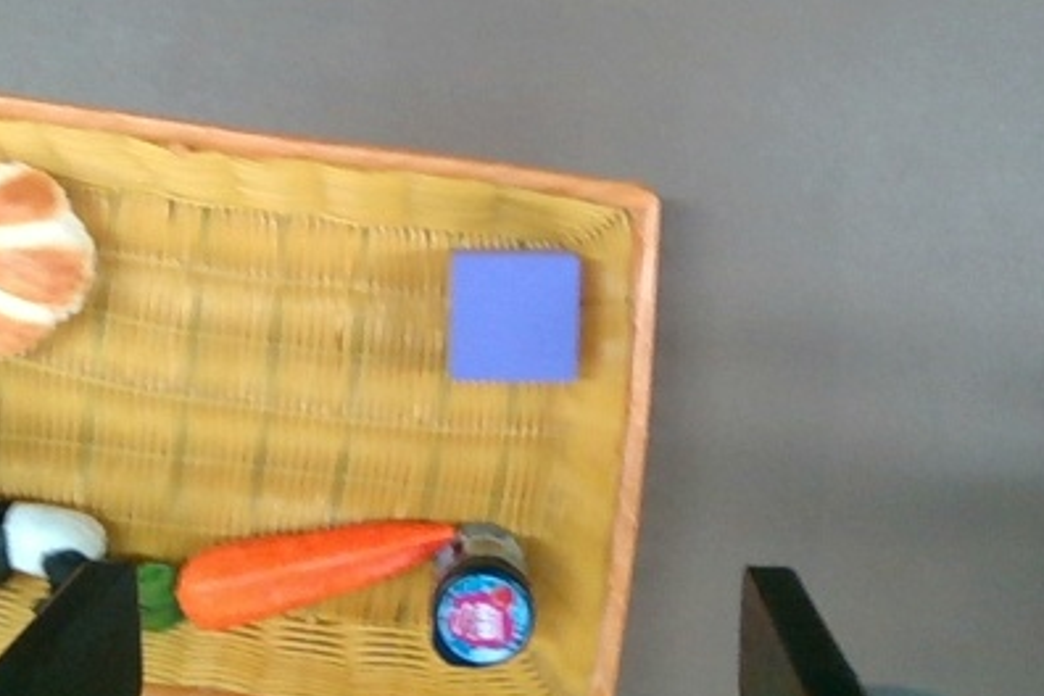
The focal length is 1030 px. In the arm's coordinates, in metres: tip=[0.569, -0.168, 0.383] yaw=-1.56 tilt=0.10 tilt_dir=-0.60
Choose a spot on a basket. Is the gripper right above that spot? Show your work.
Basket: pixel (246, 380)
Going straight down, the gripper lands at: (446, 368)
Offset right in the picture ≈ -0.106 m
Offset up in the picture ≈ -0.012 m
Picture right, in the arm's axes = (cos(yaw), sin(yaw)) = (cos(-1.56), sin(-1.56)) = (0.011, -1.000)
Picture up, in the arm's axes = (-sin(yaw), cos(yaw)) = (1.000, 0.011)
Move = offset right × picture right + offset up × picture up = -0.106 × (0.011, -1.000) + (-0.012) × (1.000, 0.011) = (-0.013, 0.106) m
Target = tip + move = (0.569, -0.168) + (-0.013, 0.106) = (0.556, -0.062) m
Length of the move = √((-0.013)² + 0.106²) = 0.107 m
Lined up (within 0.02 m)? 0.107 ≥ 0.02, so no
